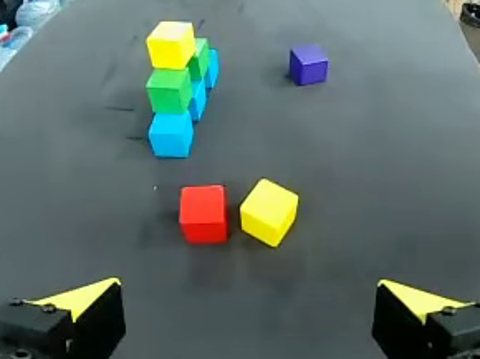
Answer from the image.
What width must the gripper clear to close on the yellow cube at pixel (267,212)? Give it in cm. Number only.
3.6
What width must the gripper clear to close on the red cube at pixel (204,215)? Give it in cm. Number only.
3.1
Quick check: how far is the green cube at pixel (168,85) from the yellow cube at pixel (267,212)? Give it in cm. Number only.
13.1
